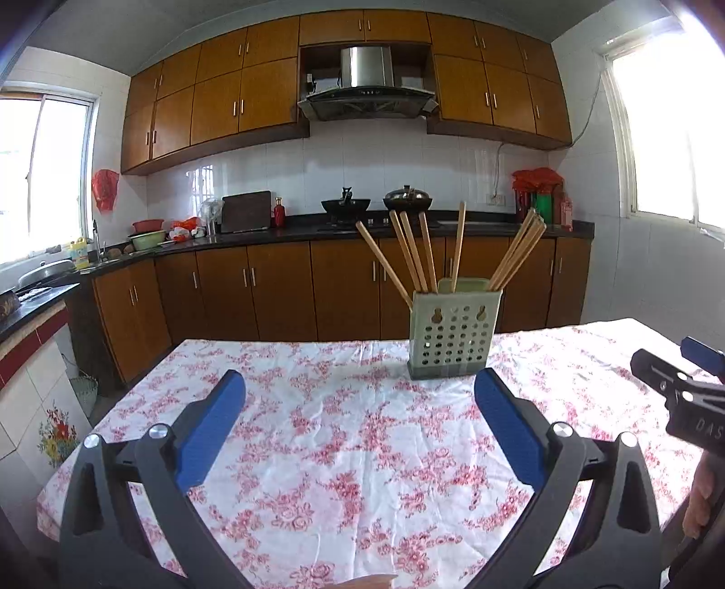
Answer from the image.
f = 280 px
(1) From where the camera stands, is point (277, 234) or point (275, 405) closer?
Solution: point (275, 405)
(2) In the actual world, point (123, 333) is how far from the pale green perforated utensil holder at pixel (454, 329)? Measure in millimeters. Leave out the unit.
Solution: 1753
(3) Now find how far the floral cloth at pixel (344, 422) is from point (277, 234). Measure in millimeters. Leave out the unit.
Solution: 1395
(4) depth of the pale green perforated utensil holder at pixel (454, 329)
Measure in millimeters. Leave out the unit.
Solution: 383
